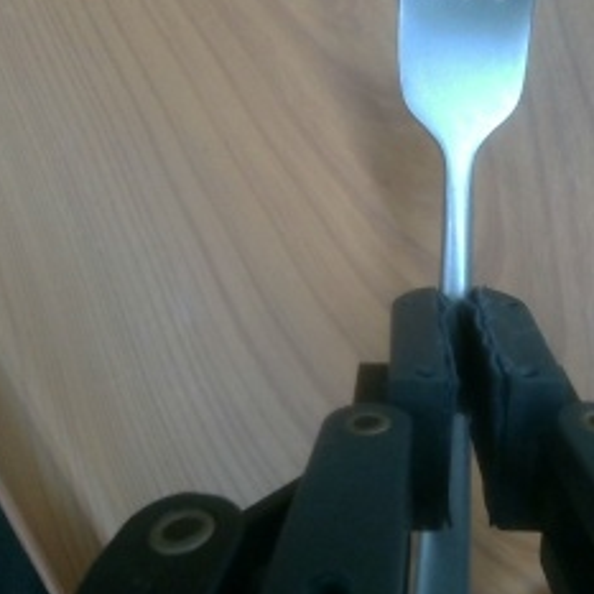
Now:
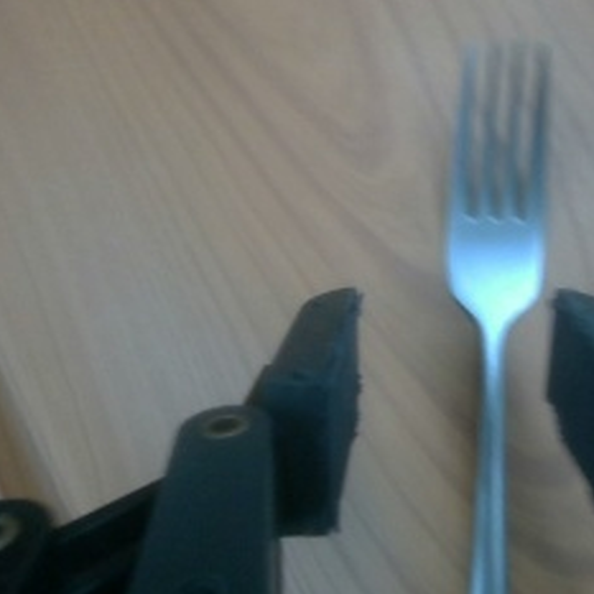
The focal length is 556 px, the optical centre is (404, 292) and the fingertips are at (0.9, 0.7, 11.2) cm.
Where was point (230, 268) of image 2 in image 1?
[143, 52]
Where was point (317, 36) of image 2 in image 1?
out of view
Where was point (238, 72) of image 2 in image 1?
out of view
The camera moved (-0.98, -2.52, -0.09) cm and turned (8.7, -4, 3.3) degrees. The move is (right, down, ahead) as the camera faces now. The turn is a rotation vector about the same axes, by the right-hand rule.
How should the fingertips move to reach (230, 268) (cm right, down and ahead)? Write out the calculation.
In image 1: (143, 52)
Lens distortion: small
Corrected for the turn = (143, 52) rotated by (-8.7, 4, -3.3) degrees = (190, 165)
Disparity in y = 165 - 268 = -103 px
Pixels from centre = 165 - 292 = -127 px
Depth = (focal length × move down - pixels from centre × move ahead) / disparity = (556 × (-2.52) - (-127) × (-0.09)) / (-103) = (-1401.12 - 11.43) / (-103) = -1412.55 / (-103) = 13.7 cm
Right of the camera = (x - centre x) × depth / focal length = (230 - 404) × 13.7 / 556 = -4.3 cm
Down from the camera = (y - centre y) × depth / focal length = (268 - 292) × 13.7 / 556 = -0.6 cm
Offset = (right, down, depth) - fingertips = (-4.3, -0.6, 13.7) - (0.9, 0.7, 11.2) = (-5.2, -1.3, 2.5) cm
Is that point where the fingertips would close? no
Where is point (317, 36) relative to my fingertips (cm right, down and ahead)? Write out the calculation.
In image 1: out of view, so can't triangulate
Depth ≈ 15.0 cm
Right of the camera = (x - centre x) × depth / focal length = (317 - 404) × 15.0 / 556 = -2.3 cm
Down from the camera = (y - centre y) × depth / focal length = (36 - 292) × 15.0 / 556 = -6.9 cm
Offset = (right, down, depth) - fingertips = (-2.3, -6.9, 15.0) - (0.9, 0.7, 11.2) = (-3.2, -7.6, 3.8) cm
Is that point where the fingertips would close? no
